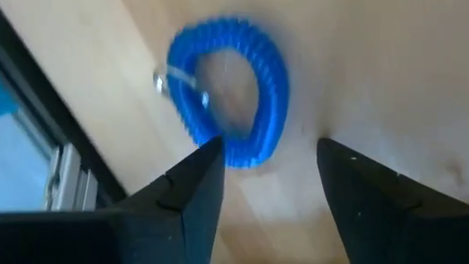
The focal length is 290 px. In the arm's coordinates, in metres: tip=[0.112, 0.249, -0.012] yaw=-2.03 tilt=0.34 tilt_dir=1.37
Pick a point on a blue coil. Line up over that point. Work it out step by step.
Blue coil: pixel (233, 88)
Spot straight below the gripper: (277, 149)
Offset right in the picture ≈ -0.017 m
Offset up in the picture ≈ 0.022 m
Picture right, in the arm's axes = (cos(yaw), sin(yaw)) = (cos(-2.03), sin(-2.03)) = (-0.443, -0.896)
Picture up, in the arm's axes = (-sin(yaw), cos(yaw)) = (0.896, -0.443)
Move = offset right × picture right + offset up × picture up = -0.017 × (-0.443, -0.896) + 0.022 × (0.896, -0.443) = (0.027, 0.005) m
Target = tip + move = (0.112, 0.249) + (0.027, 0.005) = (0.139, 0.254) m
Length of the move = √(0.027² + 0.005²) = 0.027 m
Lined up before moving (within 0.02 m)? 0.027 ≥ 0.02, so no
